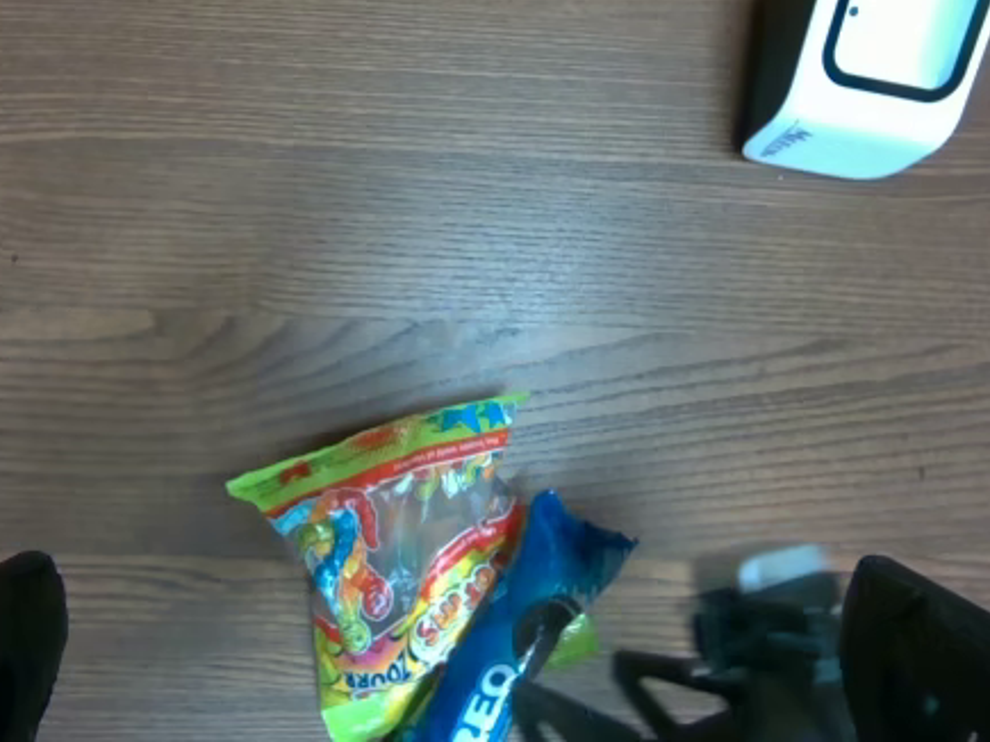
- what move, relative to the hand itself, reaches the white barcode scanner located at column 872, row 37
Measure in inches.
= right by 7.9 / up by 1.8 / forward by 11.8
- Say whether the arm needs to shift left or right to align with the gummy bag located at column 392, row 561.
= left
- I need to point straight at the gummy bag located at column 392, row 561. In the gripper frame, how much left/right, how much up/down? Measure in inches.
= left by 0.9 / down by 6.4
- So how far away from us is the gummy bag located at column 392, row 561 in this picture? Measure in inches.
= 13.0
